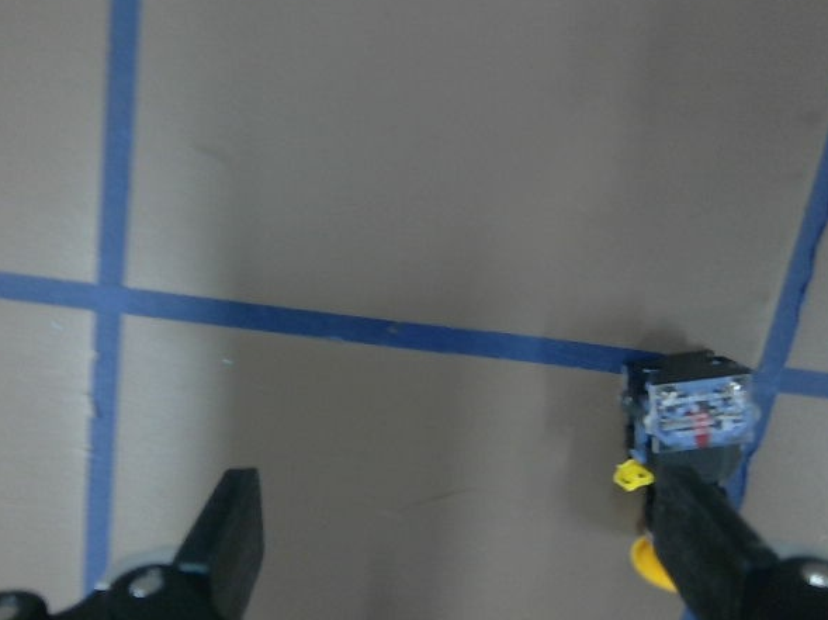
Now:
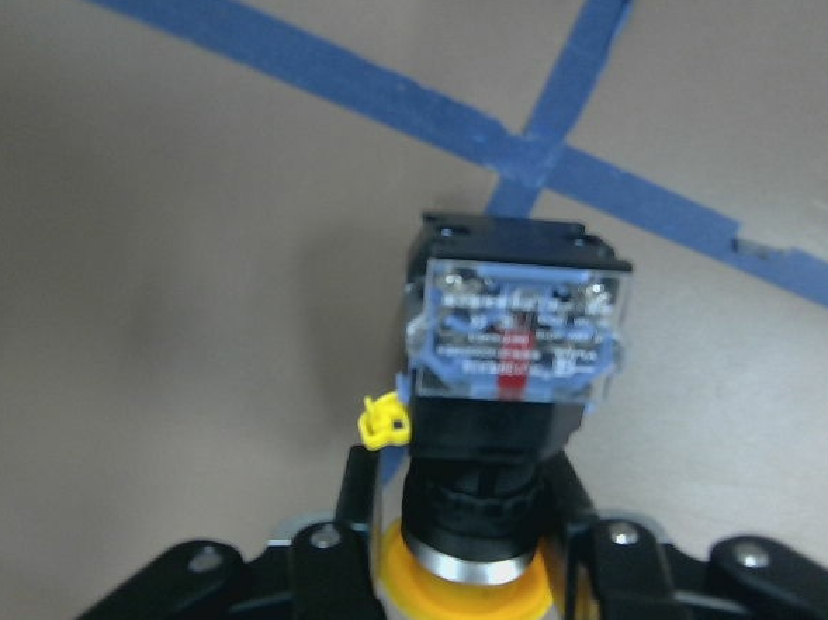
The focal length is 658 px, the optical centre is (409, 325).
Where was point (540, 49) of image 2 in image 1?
[759, 325]
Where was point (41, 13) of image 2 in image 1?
[508, 375]
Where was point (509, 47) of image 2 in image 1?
[741, 329]
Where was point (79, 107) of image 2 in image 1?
[526, 412]
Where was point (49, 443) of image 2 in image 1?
[514, 591]
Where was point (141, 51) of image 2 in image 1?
[555, 379]
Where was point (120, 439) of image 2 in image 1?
[552, 583]
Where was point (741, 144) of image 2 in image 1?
out of view
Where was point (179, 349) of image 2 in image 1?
[582, 524]
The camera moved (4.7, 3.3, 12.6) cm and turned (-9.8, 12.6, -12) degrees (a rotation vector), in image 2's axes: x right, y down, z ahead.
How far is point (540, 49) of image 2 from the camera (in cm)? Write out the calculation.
Match in image 1: (759, 325)
Lens distortion: small
Corrected for the turn = (759, 325) rotated by (9.8, -12.6, 12) degrees = (597, 270)
Shift in y = 270 - 49 = 221 px
Pixels from centre = 270 - 325 = -55 px
Depth = (focal length × move down - pixels from centre × move ahead) / shift = (658 × 3.3 - (-55) × 12.6) / 221 = (2171.4 - (-693)) / 221 = 2864.4 / 221 = 13.0 cm
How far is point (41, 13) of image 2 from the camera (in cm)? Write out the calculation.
Match in image 1: (508, 375)
Lens distortion: small
Corrected for the turn = (508, 375) rotated by (9.8, -12.6, 12) degrees = (363, 267)
Shift in x = 363 - 41 = 322 px
Pixels from centre = 363 - 409 = -46 px
Depth = (focal length × move right - pixels from centre × move ahead) / shift = (658 × 4.7 - (-46) × 12.6) / 322 = (3092.6 - (-579.6)) / 322 = 3672.2 / 322 = 11.4 cm
